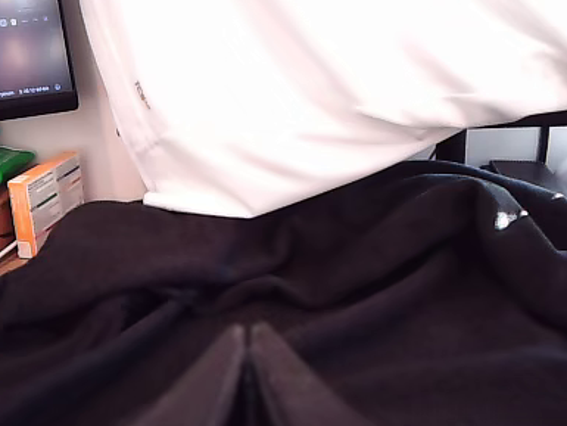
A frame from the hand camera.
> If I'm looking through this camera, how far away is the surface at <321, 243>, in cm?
~50.0 centimeters.
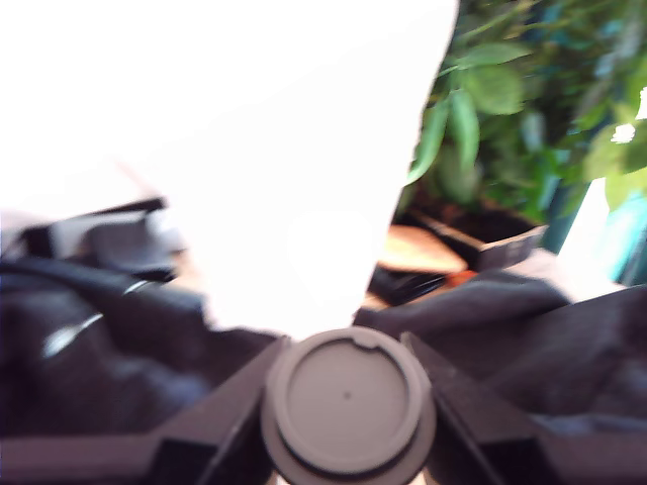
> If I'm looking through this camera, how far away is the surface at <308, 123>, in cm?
~28.4 centimeters.
